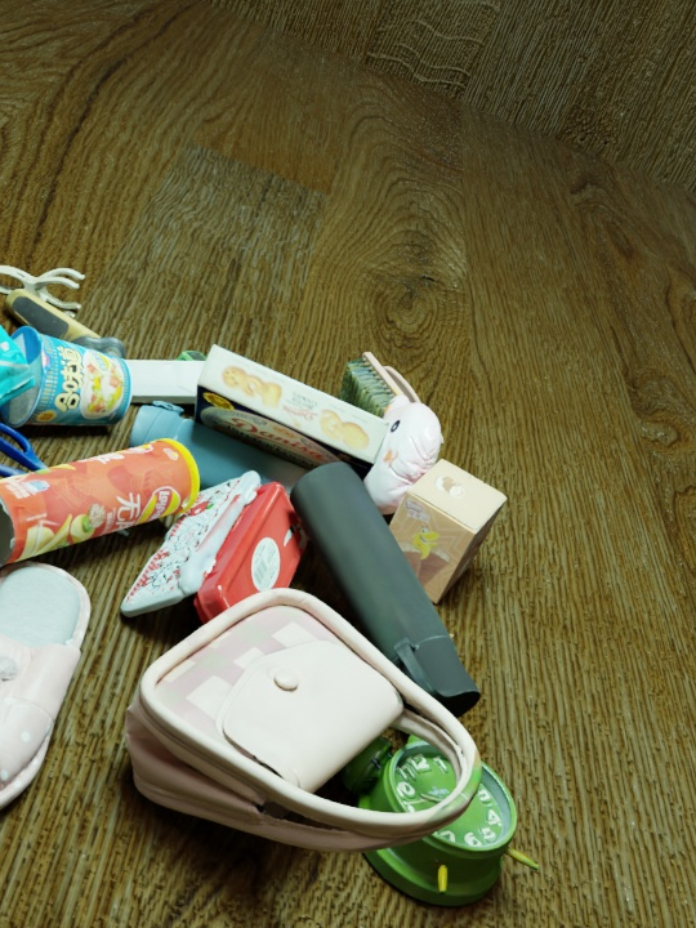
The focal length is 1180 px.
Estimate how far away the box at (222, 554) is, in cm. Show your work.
Edges: (119, 608), (303, 532)
Actual size parallel to the image plane ≈ 17.5 cm
Size in pixels = √((303 − 119)² + (608 − 532)²) = 199 px
Distance = focal length × actual size ÷ size in pixels = 1180 × 17.5 ÷ 199 = 103.8 cm
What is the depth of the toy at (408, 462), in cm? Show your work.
Edges: (420, 402), (385, 514)
Actual size parallel to the image plane ≈ 12.4 cm
Size in pixels = √((420 − 385)² + (514 − 402)²) = 117 px
Distance = focal length × actual size ÷ size in pixels = 1180 × 12.4 ÷ 117 = 125.1 cm
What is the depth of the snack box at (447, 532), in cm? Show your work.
Edges: (496, 489), (431, 601)
Actual size parallel to the image plane ≈ 12.7 cm
Size in pixels = √((496 − 431)² + (601 − 489)²) = 129 px
Distance = focal length × actual size ÷ size in pixels = 1180 × 12.7 ÷ 129 = 116.2 cm
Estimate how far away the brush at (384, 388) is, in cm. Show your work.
Edges: (352, 359), (419, 402)
Actual size parallel to the image plane ≈ 9.3 cm
Size in pixels = √((419 − 352)² + (402 − 359)²) = 80 px
Distance = focal length × actual size ÷ size in pixels = 1180 × 9.3 ÷ 80 = 137.2 cm
